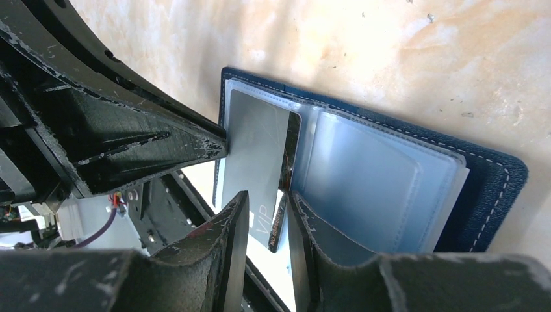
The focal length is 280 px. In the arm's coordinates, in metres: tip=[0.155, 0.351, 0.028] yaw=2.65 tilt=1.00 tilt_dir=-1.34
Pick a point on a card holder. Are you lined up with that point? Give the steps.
Card holder: pixel (498, 175)
Going straight down, the gripper lands at: (278, 193)
Offset right in the picture ≈ 0.093 m
Offset up in the picture ≈ 0.027 m
Picture right, in the arm's axes = (cos(yaw), sin(yaw)) = (cos(2.65), sin(2.65)) = (-0.882, 0.472)
Picture up, in the arm's axes = (-sin(yaw), cos(yaw)) = (-0.472, -0.882)
Move = offset right × picture right + offset up × picture up = 0.093 × (-0.882, 0.472) + 0.027 × (-0.472, -0.882) = (-0.095, 0.020) m
New position = tip + move = (0.155, 0.351) + (-0.095, 0.020) = (0.060, 0.371) m
Length of the move = √((-0.095)² + 0.020²) = 0.097 m
Lined up (within 0.02 m)? 0.097 ≥ 0.02, so no
